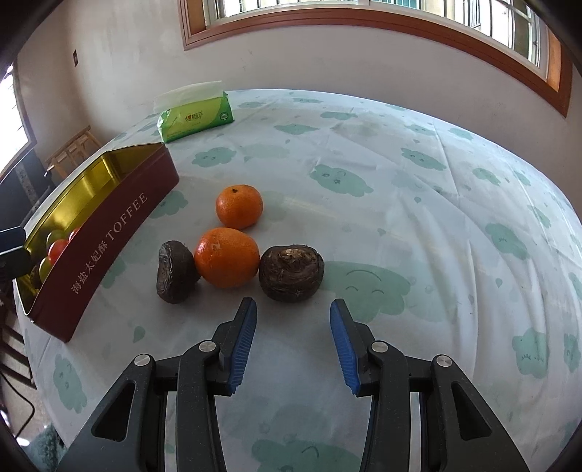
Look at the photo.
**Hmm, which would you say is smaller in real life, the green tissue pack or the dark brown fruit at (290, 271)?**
the dark brown fruit

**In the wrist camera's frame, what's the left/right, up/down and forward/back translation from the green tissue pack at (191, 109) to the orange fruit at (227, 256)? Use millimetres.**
135 mm right, then 239 mm down, then 178 mm back

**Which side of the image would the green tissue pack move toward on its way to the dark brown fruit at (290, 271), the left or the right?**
right

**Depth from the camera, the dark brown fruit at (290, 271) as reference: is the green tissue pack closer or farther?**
farther

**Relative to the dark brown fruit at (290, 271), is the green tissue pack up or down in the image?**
up

